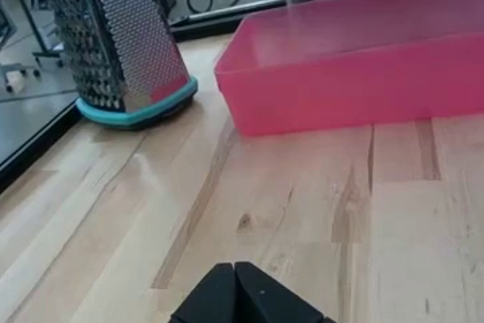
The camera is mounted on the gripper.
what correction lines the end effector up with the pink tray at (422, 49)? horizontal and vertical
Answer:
6.1 inches right and 2.1 inches up.
